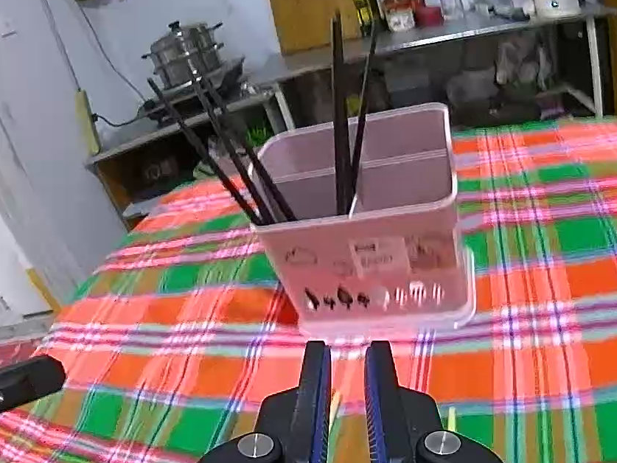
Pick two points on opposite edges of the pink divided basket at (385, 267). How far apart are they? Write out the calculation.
True size ≈ 13.9 cm
Opposite edges: (262, 246), (457, 213)
Size in the image = √((457 - 262)² + (246 - 213)²) = 198 px
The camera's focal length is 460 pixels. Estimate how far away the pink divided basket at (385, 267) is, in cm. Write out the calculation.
Depth = focal length × true size / size in the image = 460 × 13.9 / 198 = 32.3 cm
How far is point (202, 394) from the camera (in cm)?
34.8
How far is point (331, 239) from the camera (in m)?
0.311
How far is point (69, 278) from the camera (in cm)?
138.6
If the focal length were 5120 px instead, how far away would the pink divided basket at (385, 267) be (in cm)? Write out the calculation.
Depth = focal length × true size / size in the image = 5120 × 13.9 / 198 = 359.4 cm
